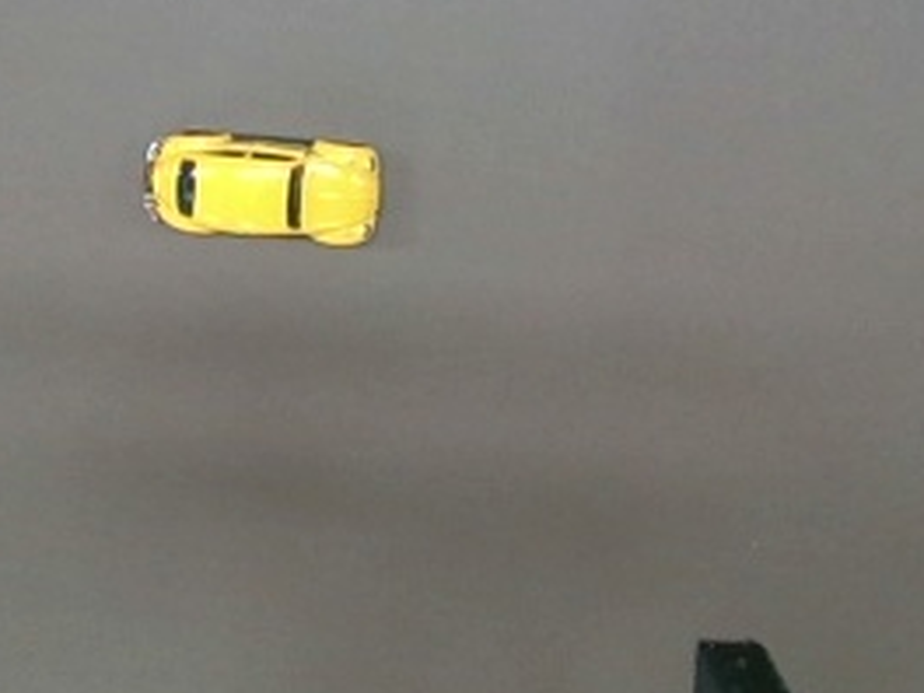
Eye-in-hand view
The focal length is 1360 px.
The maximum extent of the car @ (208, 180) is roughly 11 centimeters.
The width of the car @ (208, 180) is 4 centimeters.
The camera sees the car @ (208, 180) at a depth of 62 centimeters.
